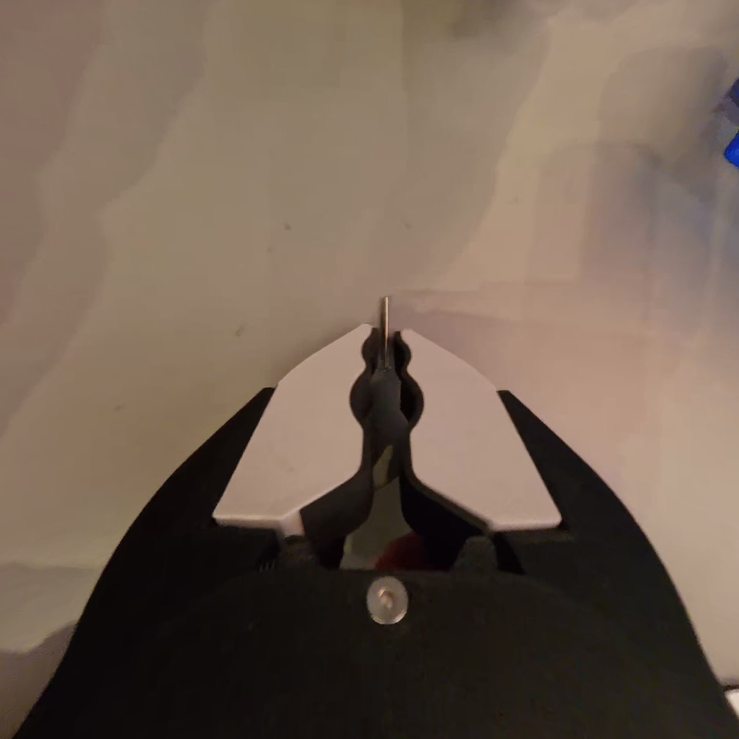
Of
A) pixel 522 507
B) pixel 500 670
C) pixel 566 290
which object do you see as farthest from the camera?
pixel 566 290

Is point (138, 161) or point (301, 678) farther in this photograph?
point (138, 161)

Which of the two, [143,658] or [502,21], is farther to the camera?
[502,21]

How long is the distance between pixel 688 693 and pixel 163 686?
0.065m

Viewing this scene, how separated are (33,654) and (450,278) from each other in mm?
211

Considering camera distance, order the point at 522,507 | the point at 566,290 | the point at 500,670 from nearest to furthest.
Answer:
the point at 500,670
the point at 522,507
the point at 566,290

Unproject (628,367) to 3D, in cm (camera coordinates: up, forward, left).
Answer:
(0.1, 14.5, -11.2)

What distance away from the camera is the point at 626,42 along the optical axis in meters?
0.158

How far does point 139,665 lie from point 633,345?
0.180 m

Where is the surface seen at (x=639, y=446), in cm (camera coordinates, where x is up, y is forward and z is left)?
(-3.1, 14.3, -11.3)

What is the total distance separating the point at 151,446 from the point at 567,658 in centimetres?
14.9

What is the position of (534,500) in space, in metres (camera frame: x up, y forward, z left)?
(-0.025, 0.068, -0.032)

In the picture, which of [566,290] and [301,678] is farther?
[566,290]

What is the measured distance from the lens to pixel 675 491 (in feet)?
0.462

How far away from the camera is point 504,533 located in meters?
0.063

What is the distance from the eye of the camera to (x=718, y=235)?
0.150 metres

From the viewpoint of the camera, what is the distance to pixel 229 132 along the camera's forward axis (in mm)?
156

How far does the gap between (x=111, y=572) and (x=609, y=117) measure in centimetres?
23.7

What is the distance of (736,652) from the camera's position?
0.135 metres

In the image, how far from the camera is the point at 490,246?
0.495 feet

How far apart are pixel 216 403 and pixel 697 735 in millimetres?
148

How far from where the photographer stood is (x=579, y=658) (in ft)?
0.149

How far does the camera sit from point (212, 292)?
0.493 ft
